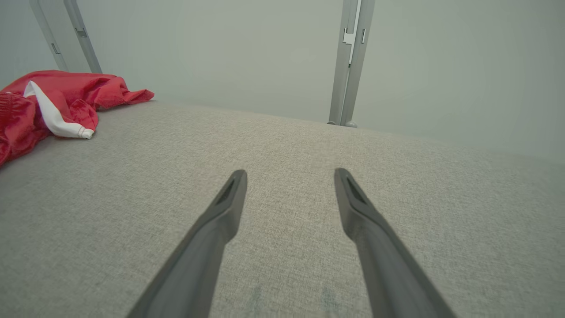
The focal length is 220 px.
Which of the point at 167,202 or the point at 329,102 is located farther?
the point at 329,102

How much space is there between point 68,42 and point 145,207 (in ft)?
3.298

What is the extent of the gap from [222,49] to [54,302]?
2.352ft

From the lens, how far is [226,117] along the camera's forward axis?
1.334 feet

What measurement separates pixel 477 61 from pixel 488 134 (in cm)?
21.1

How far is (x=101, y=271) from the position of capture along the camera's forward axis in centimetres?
16.0

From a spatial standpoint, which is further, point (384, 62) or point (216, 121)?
point (384, 62)

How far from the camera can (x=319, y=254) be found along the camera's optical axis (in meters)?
0.171

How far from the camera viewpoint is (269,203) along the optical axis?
0.702 feet

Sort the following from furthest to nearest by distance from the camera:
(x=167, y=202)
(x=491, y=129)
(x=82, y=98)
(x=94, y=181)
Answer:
1. (x=491, y=129)
2. (x=82, y=98)
3. (x=94, y=181)
4. (x=167, y=202)

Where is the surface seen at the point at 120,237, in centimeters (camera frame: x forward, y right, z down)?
(18.3, -13.9, 6.8)

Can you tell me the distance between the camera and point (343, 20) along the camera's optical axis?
0.560 meters

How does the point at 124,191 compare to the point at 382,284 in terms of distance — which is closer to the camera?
the point at 382,284

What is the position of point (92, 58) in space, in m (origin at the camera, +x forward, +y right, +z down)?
(0.868, -0.789, -0.412)

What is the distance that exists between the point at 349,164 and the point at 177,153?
8.77 inches

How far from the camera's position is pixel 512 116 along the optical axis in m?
0.548

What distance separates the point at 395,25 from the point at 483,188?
0.476m

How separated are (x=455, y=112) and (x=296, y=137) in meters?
0.533

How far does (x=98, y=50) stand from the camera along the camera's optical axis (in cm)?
85.3

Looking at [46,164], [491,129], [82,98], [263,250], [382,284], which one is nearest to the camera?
[382,284]

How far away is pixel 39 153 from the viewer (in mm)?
295

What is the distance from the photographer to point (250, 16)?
0.620 m

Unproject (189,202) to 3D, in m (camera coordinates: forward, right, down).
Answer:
(0.215, -0.092, 0.043)
